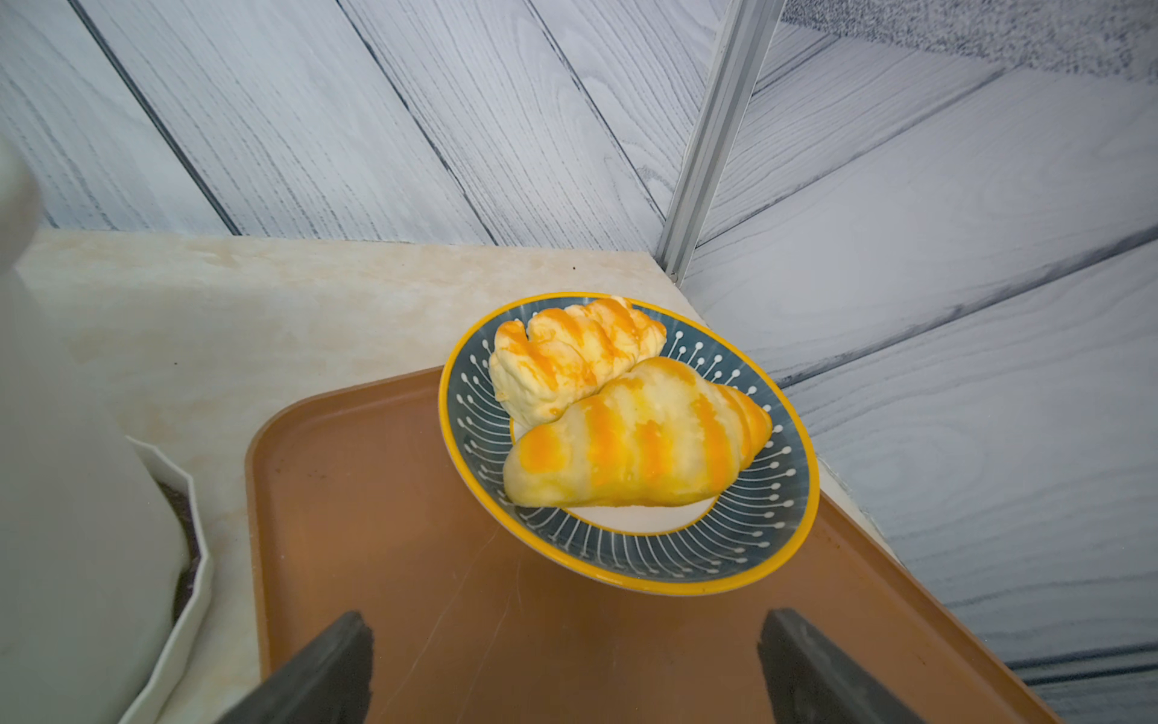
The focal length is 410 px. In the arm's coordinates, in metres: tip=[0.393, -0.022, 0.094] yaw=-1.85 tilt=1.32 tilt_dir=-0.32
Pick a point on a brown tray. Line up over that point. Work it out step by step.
Brown tray: at (407, 533)
Spot straight below the gripper: (538, 711)
Offset right in the image ≈ -0.063 m
Offset up in the image ≈ 0.058 m
Image right, in the arm's axes = (cos(yaw), sin(yaw)) = (cos(-1.85), sin(-1.85)) = (-0.276, -0.961)
Image up, in the arm's axes = (-sin(yaw), cos(yaw)) = (0.961, -0.276)
Move = offset right × image right + offset up × image up = -0.063 × (-0.276, -0.961) + 0.058 × (0.961, -0.276) = (0.073, 0.045) m
Goal = tip + move = (0.393, -0.022) + (0.073, 0.045) = (0.466, 0.023) m
Length of the move = √(0.073² + 0.045²) = 0.086 m
Lined up already (within 0.02 m)? 0.086 ≥ 0.02, so no
